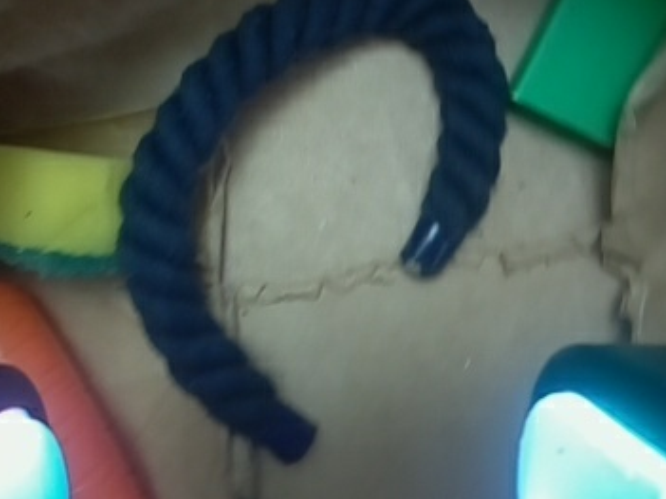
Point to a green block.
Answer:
(610, 21)

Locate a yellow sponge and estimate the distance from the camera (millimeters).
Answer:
[21, 202], 139 millimeters

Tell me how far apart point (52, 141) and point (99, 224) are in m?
0.041

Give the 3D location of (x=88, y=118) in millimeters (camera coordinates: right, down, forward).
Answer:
(-68, -36, 168)

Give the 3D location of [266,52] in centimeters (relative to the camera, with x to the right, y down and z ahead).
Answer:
(-1.6, -4.9, 15.3)

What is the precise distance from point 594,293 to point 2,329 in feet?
0.502

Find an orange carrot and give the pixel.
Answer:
[99,469]

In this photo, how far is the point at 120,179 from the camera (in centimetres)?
14.5

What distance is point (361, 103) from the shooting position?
0.569 feet

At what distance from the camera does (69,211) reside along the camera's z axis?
139 mm

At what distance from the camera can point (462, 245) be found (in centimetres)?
17.2

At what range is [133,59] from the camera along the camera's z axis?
0.550 ft

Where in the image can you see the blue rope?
(162, 238)

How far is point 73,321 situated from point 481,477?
0.116m

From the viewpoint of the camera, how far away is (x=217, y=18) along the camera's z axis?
168mm

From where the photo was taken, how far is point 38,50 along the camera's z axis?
0.160m

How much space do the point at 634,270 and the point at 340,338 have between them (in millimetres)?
79

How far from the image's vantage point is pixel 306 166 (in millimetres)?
173
